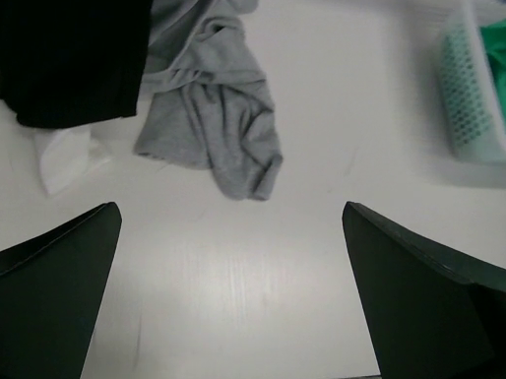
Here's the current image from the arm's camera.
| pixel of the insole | not in this picture |
